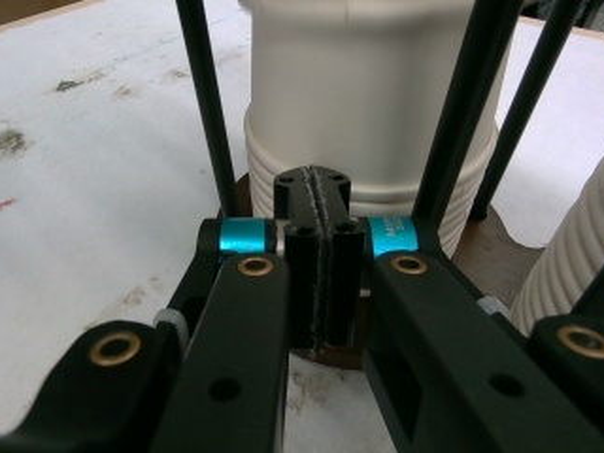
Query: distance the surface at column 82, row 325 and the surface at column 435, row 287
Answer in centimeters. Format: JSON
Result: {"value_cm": 12.2}
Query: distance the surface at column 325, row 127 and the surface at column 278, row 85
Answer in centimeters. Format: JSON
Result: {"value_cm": 1.6}
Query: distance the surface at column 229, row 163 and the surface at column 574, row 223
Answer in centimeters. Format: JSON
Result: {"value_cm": 9.1}
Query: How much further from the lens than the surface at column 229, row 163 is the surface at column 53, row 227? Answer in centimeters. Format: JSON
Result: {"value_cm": 4.1}
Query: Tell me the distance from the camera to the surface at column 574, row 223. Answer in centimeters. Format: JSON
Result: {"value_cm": 9.1}
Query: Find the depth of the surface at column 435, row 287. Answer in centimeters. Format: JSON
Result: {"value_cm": 6.6}
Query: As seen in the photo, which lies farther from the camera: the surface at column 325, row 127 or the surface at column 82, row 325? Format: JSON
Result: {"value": "surface at column 82, row 325"}
